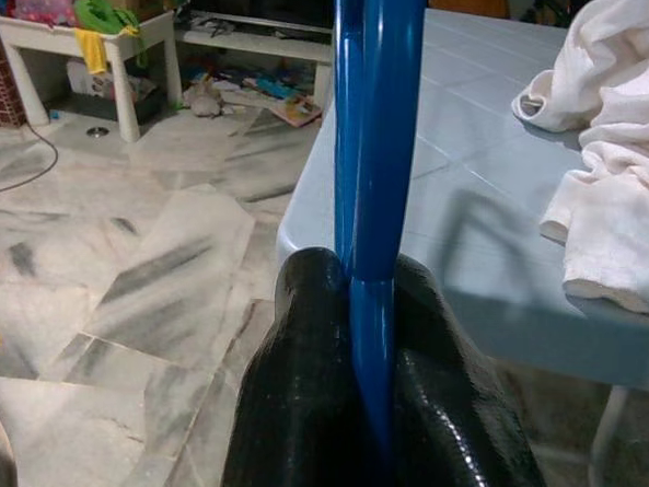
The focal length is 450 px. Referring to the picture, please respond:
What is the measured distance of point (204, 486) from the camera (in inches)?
31.16

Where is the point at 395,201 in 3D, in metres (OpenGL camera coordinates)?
(0.010, 0.006, -0.063)

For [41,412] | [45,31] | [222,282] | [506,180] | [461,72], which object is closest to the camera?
[506,180]

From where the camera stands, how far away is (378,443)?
61mm

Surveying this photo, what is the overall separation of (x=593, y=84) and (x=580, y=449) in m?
0.863

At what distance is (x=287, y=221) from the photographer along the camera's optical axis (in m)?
0.229

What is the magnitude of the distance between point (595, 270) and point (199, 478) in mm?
805

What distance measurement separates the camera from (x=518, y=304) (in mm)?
206

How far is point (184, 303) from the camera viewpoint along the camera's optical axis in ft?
3.496

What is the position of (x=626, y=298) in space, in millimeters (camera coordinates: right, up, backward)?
(135, -24, -197)

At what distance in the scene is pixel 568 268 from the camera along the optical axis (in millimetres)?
213

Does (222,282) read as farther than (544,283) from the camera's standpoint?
Yes

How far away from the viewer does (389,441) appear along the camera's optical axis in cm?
6.1

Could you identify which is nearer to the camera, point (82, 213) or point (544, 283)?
point (544, 283)

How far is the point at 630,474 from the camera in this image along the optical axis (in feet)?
2.919

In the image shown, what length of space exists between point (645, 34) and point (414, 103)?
0.342m

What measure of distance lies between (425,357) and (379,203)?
0.022 m

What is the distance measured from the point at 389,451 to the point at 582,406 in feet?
3.759

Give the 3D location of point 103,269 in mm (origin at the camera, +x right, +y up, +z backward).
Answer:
(-558, -67, -1121)

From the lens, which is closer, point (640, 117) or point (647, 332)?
point (647, 332)

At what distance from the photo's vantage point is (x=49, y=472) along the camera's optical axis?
78.0 cm

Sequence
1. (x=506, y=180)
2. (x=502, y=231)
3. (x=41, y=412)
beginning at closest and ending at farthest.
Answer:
(x=502, y=231) → (x=506, y=180) → (x=41, y=412)

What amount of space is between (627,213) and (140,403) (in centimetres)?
90.1
